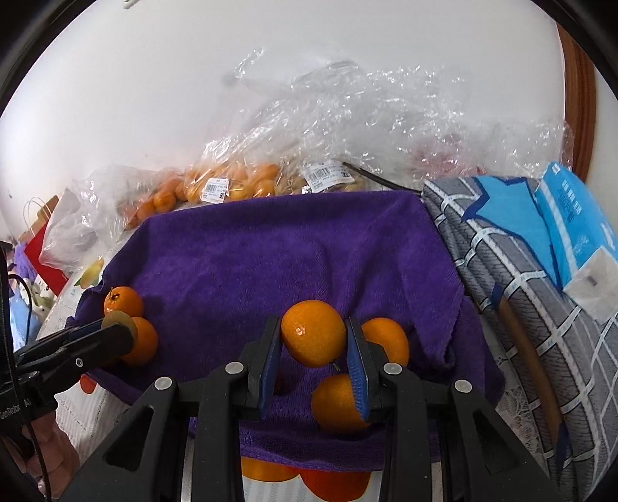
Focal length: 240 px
Operator: From where this photo was taken, how far away is the point at 261,202? Say it as you would aloud.
Robot: Twenty-three centimetres.
Operator: How far away from the viewer does the point at 298,269 sit? Say it as you would aloud.
Robot: Twenty centimetres.
Operator: Camera-to-point at 139,355 range? Say it as you would aloud.
Robot: Thirteen centimetres.
